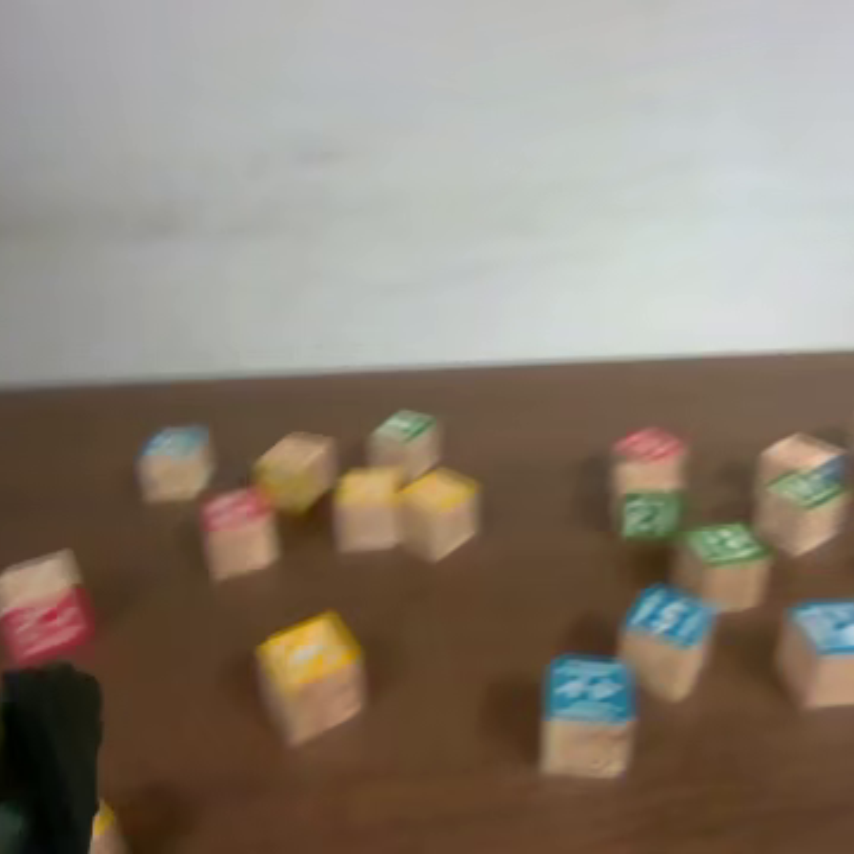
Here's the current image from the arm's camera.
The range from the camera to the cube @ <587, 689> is 29.1 cm.
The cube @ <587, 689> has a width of 3.3 cm.
